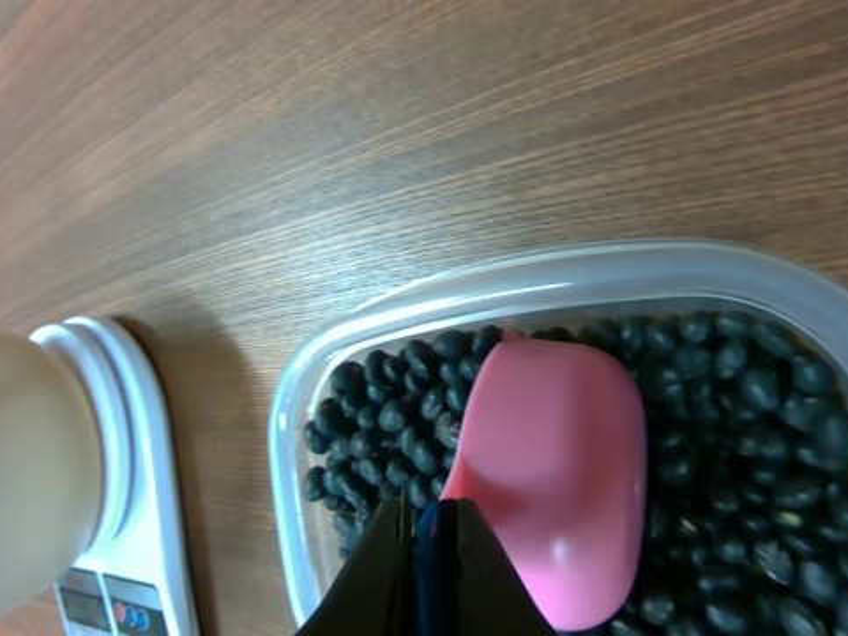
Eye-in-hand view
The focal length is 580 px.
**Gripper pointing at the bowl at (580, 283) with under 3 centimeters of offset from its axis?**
no

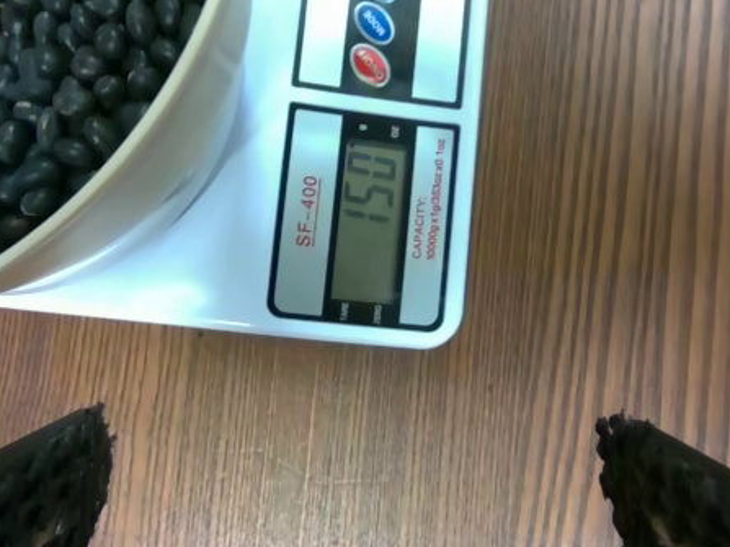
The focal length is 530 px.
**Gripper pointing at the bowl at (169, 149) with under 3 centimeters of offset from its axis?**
no

